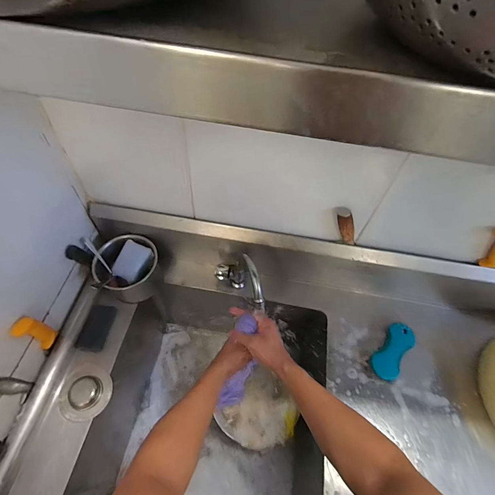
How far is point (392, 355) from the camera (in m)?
0.75
